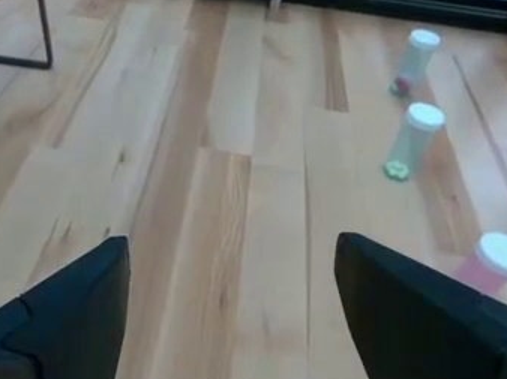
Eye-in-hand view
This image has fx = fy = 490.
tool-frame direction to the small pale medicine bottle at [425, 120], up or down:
down
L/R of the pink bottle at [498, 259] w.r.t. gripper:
right
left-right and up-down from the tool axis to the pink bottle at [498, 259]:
16.3 cm right, 8.2 cm down
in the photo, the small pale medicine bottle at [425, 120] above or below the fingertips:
above
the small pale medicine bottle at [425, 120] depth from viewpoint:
35.7 cm
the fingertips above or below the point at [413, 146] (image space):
below
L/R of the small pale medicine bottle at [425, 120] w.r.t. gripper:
right
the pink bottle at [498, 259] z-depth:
26.8 cm
